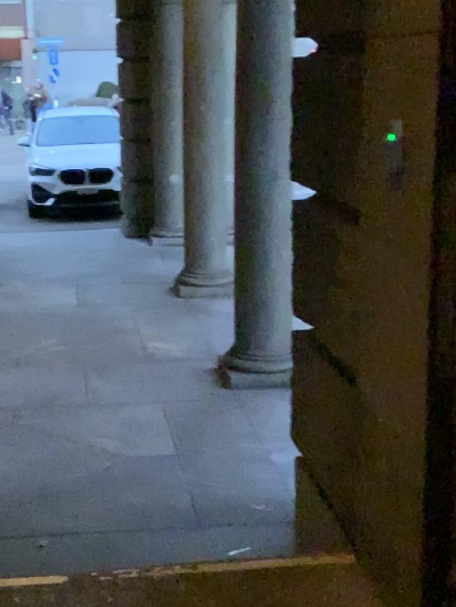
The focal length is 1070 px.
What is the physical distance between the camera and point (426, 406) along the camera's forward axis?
2496mm

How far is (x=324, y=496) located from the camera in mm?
3913

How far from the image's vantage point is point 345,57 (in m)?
3.16

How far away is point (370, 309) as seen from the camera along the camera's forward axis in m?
2.93

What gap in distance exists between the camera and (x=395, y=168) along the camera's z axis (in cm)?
265
